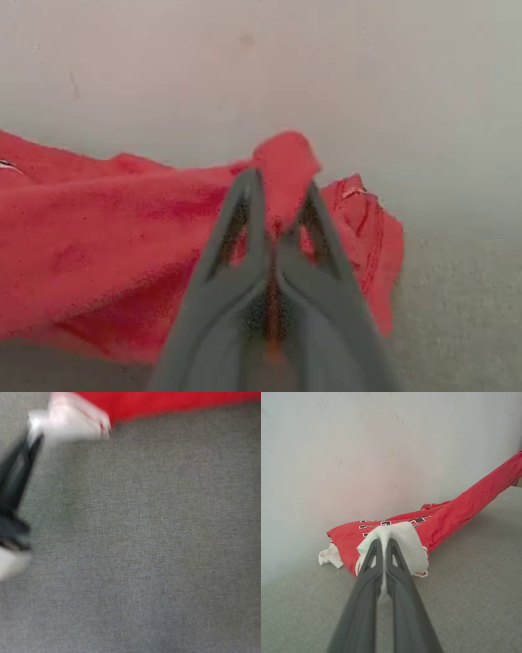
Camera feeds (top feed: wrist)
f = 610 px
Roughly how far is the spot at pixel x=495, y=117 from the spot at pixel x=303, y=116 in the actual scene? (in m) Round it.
0.12 m.
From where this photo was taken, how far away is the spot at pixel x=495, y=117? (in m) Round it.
0.39 m.
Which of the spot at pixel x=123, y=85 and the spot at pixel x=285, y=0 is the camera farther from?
The spot at pixel x=123, y=85.
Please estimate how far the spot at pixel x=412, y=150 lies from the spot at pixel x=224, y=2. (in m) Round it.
0.16 m.
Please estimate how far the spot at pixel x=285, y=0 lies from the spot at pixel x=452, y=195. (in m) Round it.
0.19 m.
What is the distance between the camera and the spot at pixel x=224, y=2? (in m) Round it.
0.36 m.
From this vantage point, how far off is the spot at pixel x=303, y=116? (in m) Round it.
0.41 m.
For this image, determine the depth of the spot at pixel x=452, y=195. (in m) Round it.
0.43 m.
